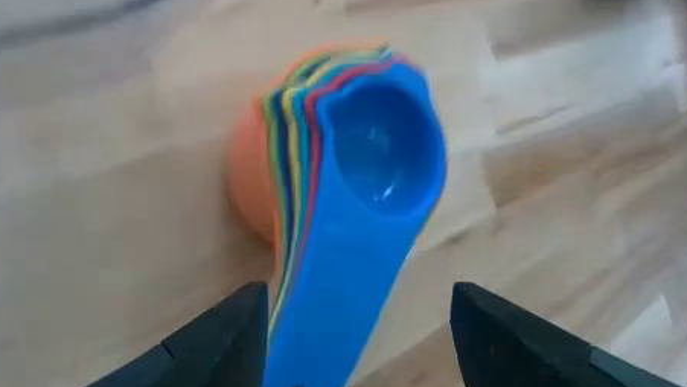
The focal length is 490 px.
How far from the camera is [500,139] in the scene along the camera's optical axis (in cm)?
33.1

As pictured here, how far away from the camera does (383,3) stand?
0.940 feet

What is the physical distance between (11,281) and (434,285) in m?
0.205

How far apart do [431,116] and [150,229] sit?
121 mm

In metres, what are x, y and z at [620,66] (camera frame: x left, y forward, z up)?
(-0.236, 0.435, 0.108)

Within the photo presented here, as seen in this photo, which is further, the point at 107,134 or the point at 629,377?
the point at 107,134

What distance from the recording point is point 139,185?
19.7 centimetres

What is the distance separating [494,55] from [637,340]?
0.257 metres

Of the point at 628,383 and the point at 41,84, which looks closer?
the point at 628,383

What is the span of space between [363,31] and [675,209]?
362 mm

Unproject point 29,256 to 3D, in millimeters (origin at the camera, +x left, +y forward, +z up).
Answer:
(113, 171, -23)

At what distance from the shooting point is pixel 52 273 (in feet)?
0.572

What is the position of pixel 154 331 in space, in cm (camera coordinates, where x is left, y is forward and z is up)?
(7.6, 19.2, -5.5)

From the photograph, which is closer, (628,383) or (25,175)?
(628,383)

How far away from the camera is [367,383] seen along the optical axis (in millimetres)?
246

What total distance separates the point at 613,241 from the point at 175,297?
1.123 ft

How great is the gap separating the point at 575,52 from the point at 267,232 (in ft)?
1.001

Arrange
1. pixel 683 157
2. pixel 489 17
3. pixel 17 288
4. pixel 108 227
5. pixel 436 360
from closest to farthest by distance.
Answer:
pixel 17 288, pixel 108 227, pixel 436 360, pixel 489 17, pixel 683 157

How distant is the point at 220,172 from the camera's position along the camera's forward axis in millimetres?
217

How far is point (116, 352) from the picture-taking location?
0.599 feet

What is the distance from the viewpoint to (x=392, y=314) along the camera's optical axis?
0.854ft

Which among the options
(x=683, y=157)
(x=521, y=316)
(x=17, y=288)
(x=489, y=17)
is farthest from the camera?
(x=683, y=157)

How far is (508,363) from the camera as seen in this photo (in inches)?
3.19
